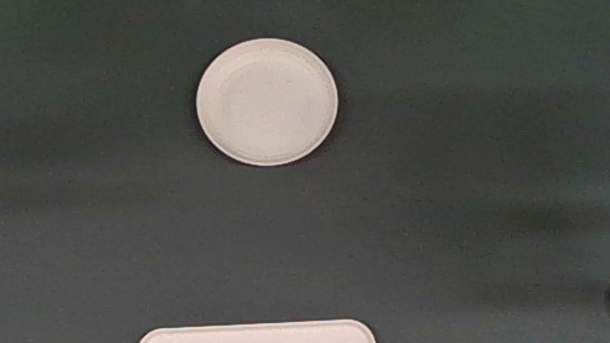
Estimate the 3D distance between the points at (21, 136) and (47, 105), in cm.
5.9
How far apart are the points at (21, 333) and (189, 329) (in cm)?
21.9
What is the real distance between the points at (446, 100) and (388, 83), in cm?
8.5
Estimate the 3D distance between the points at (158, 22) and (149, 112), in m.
0.148
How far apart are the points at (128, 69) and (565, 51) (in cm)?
63.3
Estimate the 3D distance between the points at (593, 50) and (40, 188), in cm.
81.2
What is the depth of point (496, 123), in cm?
112.8
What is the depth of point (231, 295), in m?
1.065
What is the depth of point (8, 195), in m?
1.124
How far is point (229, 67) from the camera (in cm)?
116.7
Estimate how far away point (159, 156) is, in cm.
113.3
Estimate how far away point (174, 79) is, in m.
1.177
